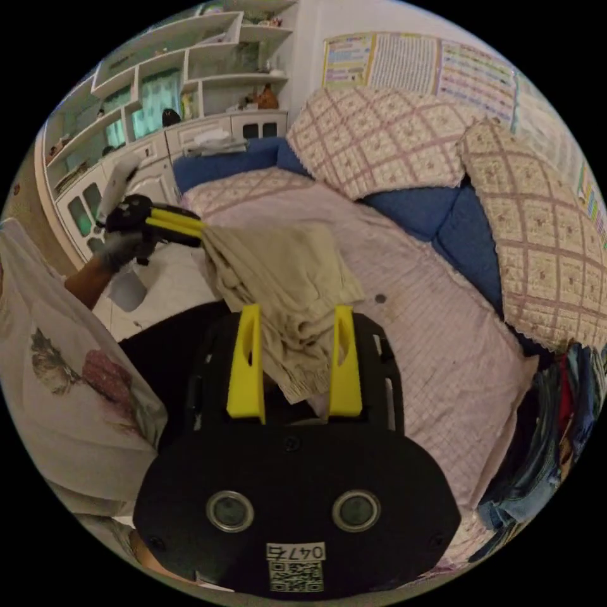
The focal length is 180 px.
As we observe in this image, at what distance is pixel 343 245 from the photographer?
0.53 metres

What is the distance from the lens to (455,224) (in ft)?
1.54

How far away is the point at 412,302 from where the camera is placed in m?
0.42

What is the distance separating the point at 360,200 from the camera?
708 millimetres

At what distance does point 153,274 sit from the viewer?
121.9 centimetres

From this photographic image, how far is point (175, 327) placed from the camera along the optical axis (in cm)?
31.1

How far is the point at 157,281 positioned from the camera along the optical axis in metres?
1.18

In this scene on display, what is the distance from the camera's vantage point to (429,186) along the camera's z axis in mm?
474

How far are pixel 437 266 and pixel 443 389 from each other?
0.42m

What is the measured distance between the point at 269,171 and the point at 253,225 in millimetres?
742

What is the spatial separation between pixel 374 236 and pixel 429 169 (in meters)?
0.36

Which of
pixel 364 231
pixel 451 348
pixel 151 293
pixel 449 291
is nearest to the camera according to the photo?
pixel 451 348

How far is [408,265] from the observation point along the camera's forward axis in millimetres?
499

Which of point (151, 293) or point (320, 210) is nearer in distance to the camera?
point (320, 210)

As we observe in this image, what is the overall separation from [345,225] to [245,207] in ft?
1.36

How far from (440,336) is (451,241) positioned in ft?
1.32

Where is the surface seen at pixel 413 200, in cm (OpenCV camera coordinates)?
(41.6, -40.9, 53.3)

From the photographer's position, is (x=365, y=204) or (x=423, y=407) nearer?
(x=423, y=407)

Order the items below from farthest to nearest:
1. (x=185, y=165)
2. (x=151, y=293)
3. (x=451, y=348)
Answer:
1. (x=151, y=293)
2. (x=185, y=165)
3. (x=451, y=348)

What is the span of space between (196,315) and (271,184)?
83.1 centimetres

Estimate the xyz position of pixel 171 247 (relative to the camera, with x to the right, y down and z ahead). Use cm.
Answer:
(-134.3, -58.8, 141.0)

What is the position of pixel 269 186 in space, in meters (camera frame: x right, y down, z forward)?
(-0.192, -0.635, 0.799)

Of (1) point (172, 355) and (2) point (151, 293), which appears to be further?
(2) point (151, 293)
